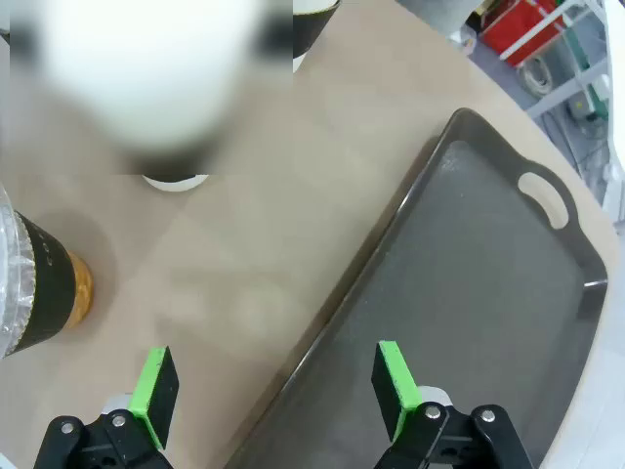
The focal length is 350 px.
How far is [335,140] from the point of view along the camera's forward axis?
280 millimetres

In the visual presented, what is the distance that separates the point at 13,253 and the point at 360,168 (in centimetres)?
24.6

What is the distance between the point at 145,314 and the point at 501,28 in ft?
7.377

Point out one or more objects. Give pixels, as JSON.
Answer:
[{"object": "clear cup", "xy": [44, 283]}]

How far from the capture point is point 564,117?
1.897 m

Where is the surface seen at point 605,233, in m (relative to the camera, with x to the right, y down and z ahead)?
(0.411, -0.015, 0.375)

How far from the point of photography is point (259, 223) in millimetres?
254

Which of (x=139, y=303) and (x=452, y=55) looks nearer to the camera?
(x=139, y=303)

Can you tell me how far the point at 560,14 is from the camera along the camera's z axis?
1.246m

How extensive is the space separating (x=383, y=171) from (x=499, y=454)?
0.241m

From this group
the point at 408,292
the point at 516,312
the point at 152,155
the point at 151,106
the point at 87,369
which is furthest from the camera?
the point at 516,312

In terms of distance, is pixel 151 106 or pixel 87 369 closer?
pixel 151 106

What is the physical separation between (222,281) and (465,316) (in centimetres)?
20.5

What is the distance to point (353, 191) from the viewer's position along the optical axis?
0.276m

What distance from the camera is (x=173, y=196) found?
0.241m

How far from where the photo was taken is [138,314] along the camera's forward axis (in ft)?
0.729

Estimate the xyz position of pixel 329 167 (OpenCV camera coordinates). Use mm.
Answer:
(13, -60, 275)

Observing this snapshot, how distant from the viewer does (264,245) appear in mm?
252
